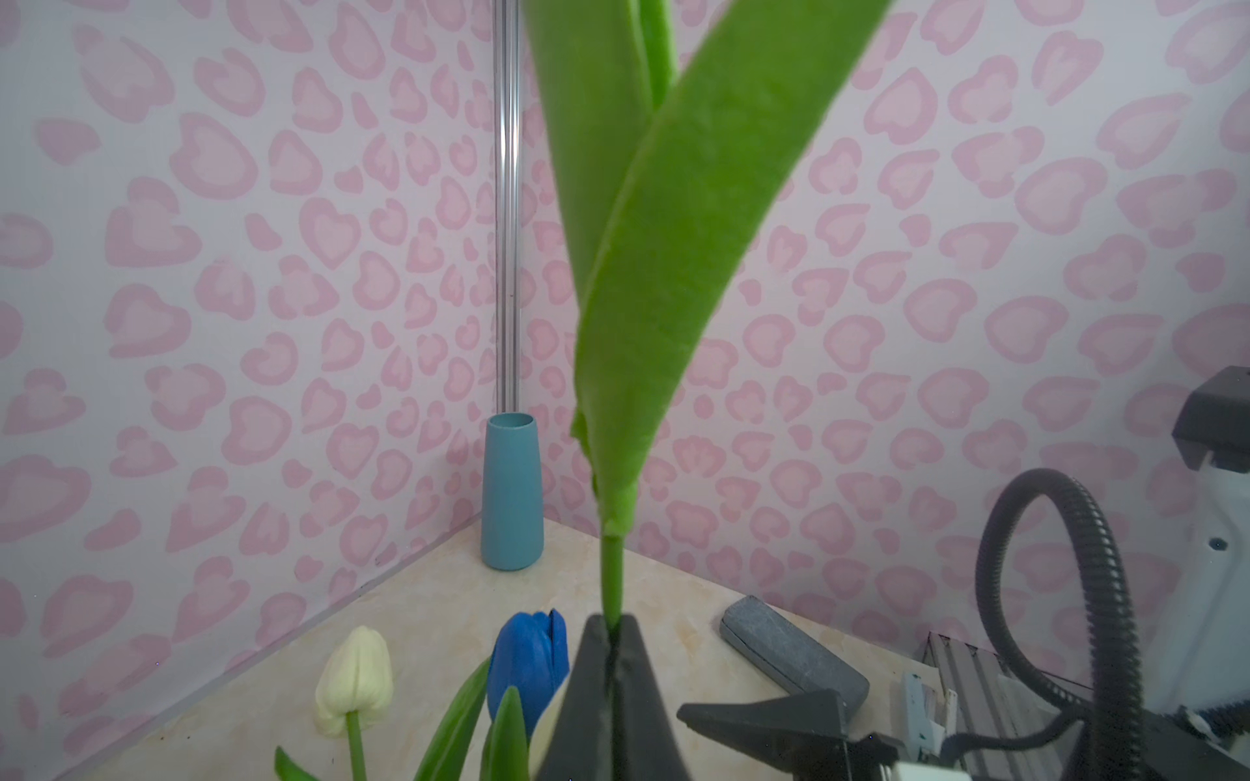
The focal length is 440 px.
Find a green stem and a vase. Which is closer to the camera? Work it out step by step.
Green stem: at (609, 543), depth ≈ 8.9 cm
Vase: at (510, 470), depth ≈ 63.2 cm
Comparison: 8.9 < 63.2
Closer to the camera: green stem
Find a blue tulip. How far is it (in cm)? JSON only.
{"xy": [531, 646], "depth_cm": 18.1}
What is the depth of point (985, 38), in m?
0.48
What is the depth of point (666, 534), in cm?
78.1
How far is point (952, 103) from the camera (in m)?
0.50
